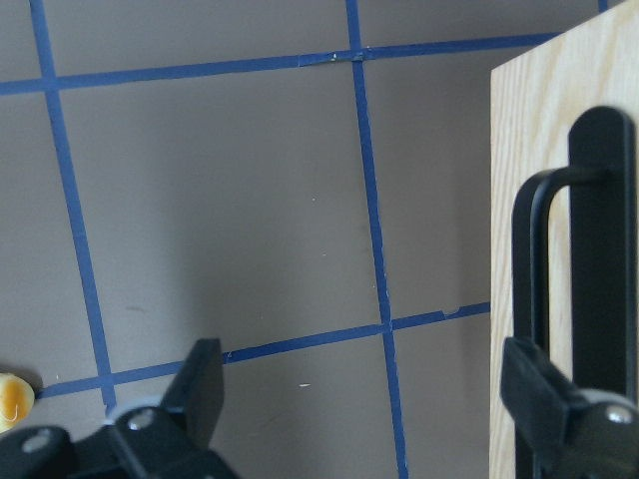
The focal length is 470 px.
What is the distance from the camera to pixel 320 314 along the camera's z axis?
406 mm

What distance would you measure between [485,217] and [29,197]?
1.242ft

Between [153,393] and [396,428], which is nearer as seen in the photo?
[153,393]

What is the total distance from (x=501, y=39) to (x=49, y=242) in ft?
1.360

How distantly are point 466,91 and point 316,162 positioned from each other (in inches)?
5.83

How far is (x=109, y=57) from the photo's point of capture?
0.359 m

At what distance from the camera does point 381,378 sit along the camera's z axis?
0.422 metres

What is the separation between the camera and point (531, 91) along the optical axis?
25.3cm

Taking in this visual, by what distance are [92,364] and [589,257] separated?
0.363m

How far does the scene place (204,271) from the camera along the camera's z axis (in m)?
0.386

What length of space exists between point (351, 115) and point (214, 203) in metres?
0.137

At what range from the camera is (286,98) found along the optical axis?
0.384m

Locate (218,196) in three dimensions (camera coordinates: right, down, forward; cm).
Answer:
(-9.0, -3.4, 38.2)

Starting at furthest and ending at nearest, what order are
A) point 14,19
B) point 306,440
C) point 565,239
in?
point 306,440, point 14,19, point 565,239

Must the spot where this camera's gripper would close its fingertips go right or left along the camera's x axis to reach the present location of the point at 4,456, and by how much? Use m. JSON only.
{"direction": "left", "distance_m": 0.073}

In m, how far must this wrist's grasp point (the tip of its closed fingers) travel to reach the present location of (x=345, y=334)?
0.257

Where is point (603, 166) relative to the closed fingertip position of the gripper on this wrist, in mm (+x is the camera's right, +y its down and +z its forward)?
(99, -67, 28)

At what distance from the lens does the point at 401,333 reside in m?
0.421

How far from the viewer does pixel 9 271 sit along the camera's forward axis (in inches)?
14.18

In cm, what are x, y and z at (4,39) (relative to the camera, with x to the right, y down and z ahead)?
(-24.1, -14.8, 34.5)

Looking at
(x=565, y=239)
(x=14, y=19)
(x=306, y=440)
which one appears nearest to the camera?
(x=565, y=239)

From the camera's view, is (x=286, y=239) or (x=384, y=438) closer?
(x=286, y=239)

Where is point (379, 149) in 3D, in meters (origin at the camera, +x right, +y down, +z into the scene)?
(0.045, -0.076, 0.402)

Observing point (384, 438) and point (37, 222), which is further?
point (384, 438)

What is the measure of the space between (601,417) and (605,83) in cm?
16.0

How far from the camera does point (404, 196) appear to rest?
0.409 metres

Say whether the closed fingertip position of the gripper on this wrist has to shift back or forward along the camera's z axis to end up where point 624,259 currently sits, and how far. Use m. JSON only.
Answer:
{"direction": "forward", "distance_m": 0.020}
